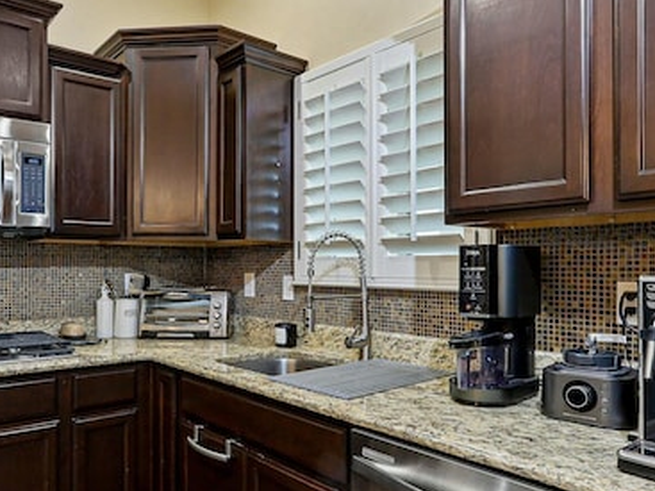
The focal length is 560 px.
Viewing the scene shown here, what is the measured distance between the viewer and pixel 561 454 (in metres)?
1.15

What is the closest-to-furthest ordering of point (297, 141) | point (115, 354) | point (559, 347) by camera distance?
point (559, 347) → point (115, 354) → point (297, 141)

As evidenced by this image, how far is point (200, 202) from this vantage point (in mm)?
2573

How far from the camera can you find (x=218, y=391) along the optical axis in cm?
190

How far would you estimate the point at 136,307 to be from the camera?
9.01ft

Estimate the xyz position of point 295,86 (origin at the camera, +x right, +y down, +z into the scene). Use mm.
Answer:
(-158, -734, 2638)

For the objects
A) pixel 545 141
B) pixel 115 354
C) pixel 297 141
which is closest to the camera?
pixel 545 141

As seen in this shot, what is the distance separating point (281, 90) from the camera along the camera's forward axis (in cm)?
260

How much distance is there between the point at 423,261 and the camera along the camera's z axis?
210 cm

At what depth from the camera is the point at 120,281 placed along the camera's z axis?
9.45 feet

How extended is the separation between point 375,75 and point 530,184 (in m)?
0.99

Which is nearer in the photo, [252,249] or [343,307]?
[343,307]

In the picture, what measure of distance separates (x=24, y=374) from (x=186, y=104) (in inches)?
53.6

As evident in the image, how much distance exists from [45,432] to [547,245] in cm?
184

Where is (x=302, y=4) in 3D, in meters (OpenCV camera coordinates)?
(-0.13, -1.14, 2.72)

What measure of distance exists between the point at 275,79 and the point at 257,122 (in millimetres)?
226

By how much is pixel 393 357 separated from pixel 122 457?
3.77ft

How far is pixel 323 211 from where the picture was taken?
8.13ft

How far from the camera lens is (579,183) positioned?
1.39 metres

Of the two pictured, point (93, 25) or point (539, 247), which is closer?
point (539, 247)

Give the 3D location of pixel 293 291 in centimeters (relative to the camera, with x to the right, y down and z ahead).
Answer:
(-17, 22, 266)

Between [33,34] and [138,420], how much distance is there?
1641 mm

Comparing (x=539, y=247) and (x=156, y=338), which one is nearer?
(x=539, y=247)
